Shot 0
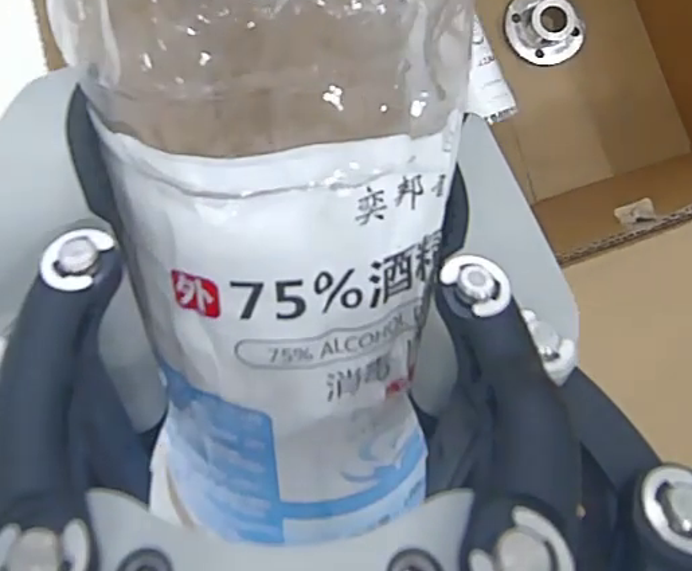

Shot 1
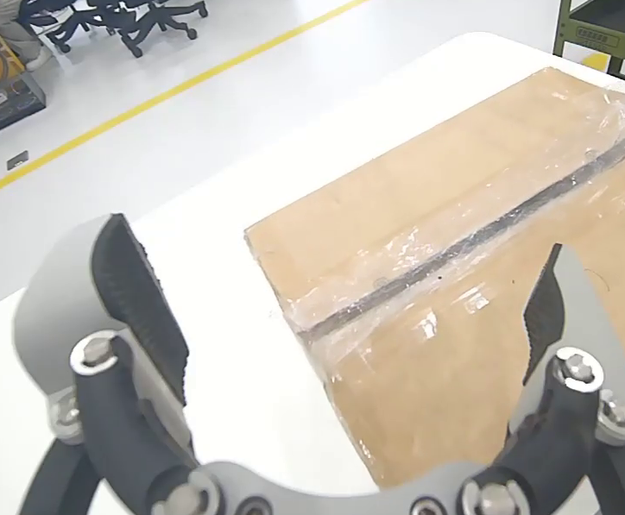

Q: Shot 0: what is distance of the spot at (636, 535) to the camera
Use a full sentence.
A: The picture puts the spot at (636, 535) at a depth of 0.080 m.
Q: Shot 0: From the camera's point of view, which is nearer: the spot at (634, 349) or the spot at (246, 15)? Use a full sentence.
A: Depth-wise, of the spot at (634, 349) and the spot at (246, 15), the nearer is the spot at (246, 15).
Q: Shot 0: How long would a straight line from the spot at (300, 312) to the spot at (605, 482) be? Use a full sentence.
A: The spot at (300, 312) and the spot at (605, 482) sit about 0.043 m from each other.
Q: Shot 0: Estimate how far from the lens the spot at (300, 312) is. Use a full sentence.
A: The z-distance from the camera to the spot at (300, 312) is 0.094 m.
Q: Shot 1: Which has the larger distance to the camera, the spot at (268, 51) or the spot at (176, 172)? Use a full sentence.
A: When the spot at (268, 51) and the spot at (176, 172) are compared by camera distance, the farther is the spot at (268, 51).
